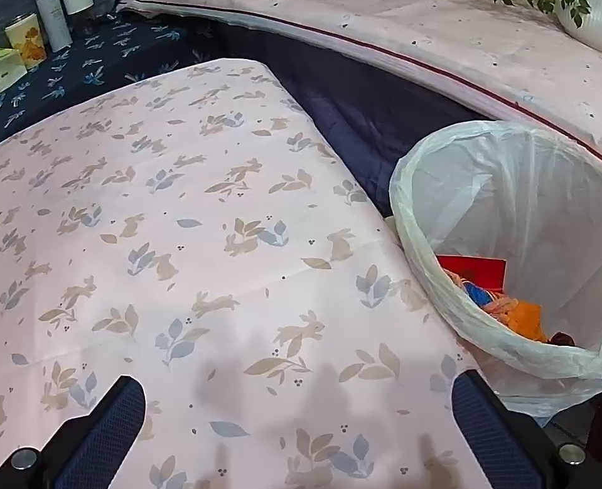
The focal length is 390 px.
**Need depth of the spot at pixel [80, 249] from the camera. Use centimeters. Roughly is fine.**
Around 27 centimeters

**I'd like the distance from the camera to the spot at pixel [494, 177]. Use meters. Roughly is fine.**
Around 0.36 meters

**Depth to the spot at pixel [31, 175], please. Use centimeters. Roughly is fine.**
Around 35 centimeters

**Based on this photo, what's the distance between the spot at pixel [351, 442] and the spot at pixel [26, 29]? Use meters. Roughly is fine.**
Around 1.02 meters

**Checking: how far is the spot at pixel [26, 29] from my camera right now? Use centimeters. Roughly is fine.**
Around 64 centimeters

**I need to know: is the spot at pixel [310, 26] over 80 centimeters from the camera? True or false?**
False

